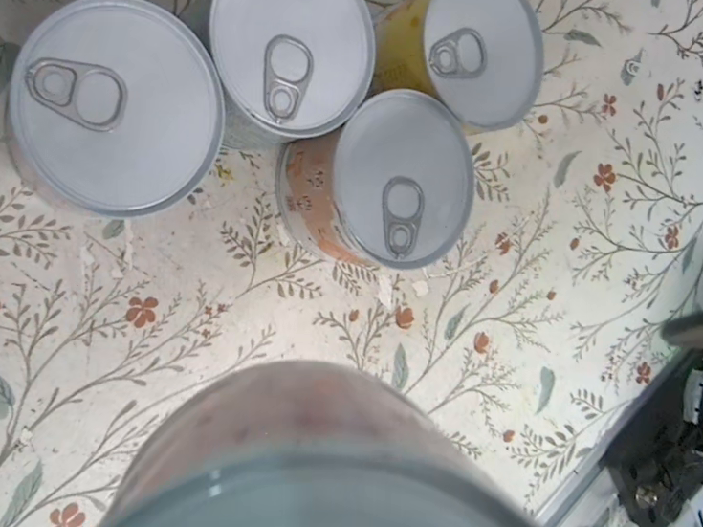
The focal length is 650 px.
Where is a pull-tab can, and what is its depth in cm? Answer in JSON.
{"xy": [379, 180], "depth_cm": 28.0}
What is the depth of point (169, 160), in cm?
24.0
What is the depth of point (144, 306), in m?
0.293
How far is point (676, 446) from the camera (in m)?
0.444
